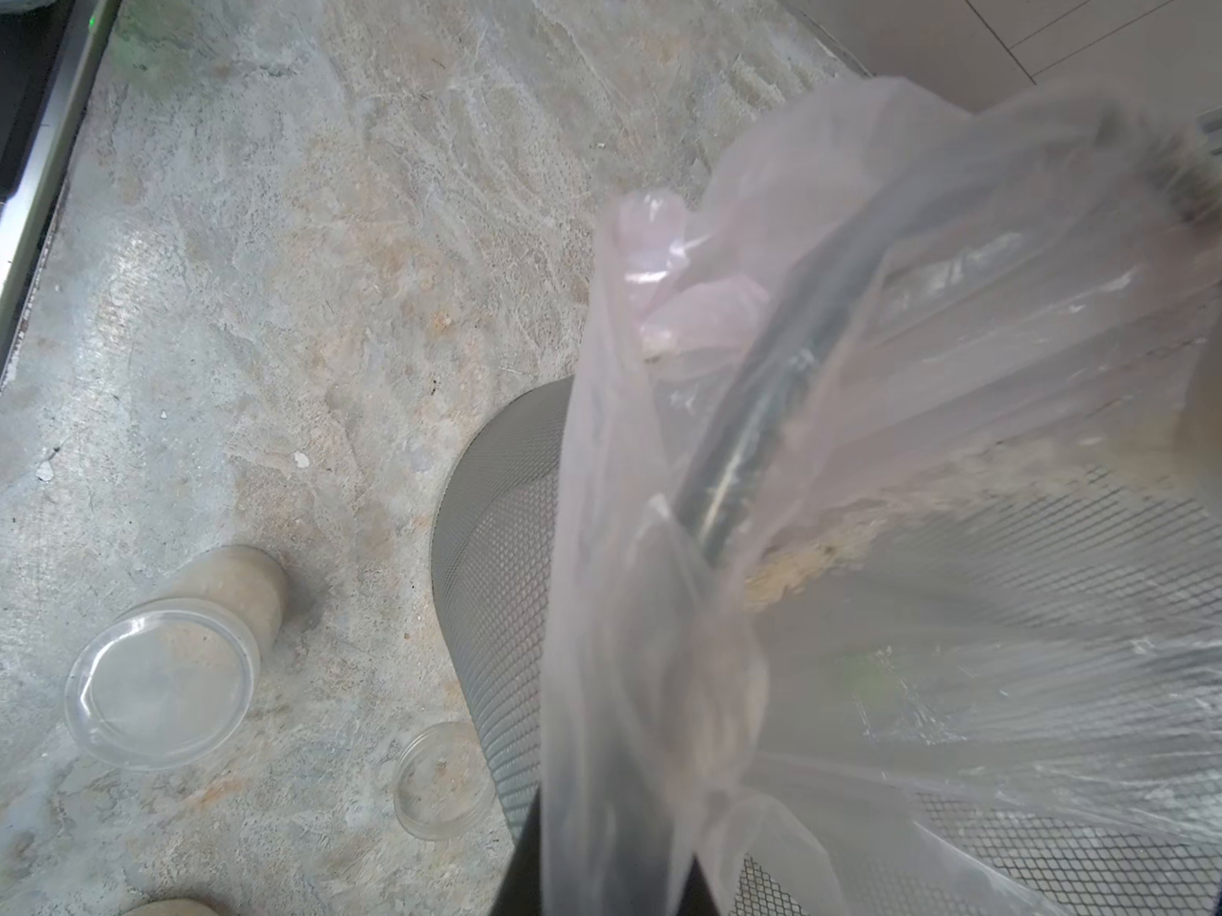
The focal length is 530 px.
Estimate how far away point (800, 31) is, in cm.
44.4
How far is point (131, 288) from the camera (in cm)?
27.3
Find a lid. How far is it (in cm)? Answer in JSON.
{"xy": [163, 674], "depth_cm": 18.9}
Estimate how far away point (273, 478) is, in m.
0.303
